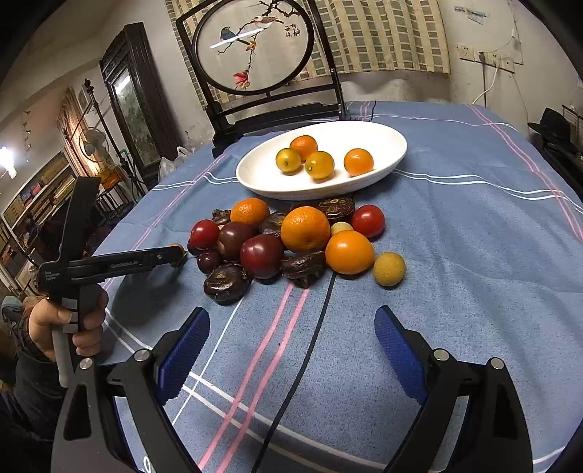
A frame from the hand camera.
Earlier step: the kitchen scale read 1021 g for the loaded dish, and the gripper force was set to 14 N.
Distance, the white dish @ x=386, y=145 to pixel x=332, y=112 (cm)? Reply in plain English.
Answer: Close to 22.5 cm.
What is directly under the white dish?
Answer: A blue striped cloth
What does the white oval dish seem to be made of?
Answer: Glazed ceramic
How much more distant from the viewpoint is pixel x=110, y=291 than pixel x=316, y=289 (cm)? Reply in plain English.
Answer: 7.9 cm.
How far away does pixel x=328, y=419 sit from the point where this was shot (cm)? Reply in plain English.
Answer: I'd say 10.3 cm.
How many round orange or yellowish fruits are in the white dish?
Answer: There are four round fruits in the white dish.
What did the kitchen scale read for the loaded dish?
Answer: The kitchen scale read 1021 g.
